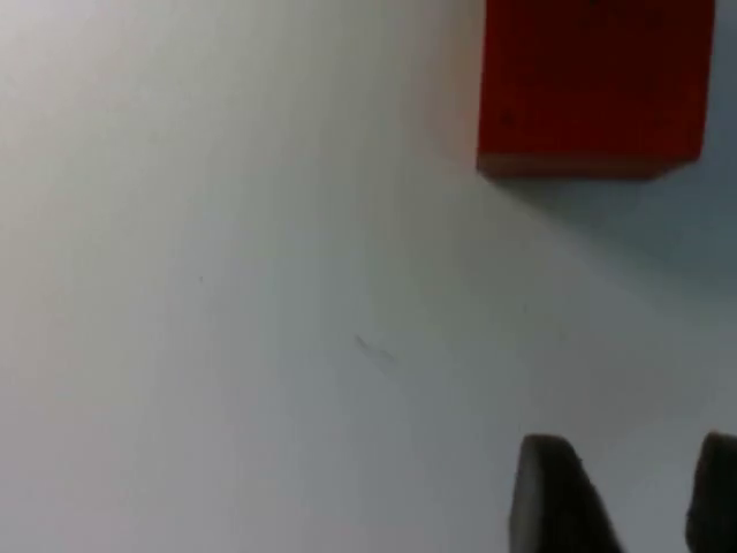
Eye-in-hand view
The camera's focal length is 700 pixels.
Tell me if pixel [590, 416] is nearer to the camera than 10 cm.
Nope.

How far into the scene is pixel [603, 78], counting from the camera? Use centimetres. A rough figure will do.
16 cm.

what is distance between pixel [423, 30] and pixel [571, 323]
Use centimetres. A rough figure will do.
10 cm.

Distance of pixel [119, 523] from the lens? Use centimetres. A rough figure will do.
24 cm.

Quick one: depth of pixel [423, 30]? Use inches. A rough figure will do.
9 in.

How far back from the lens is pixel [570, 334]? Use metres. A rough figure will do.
0.21 m.

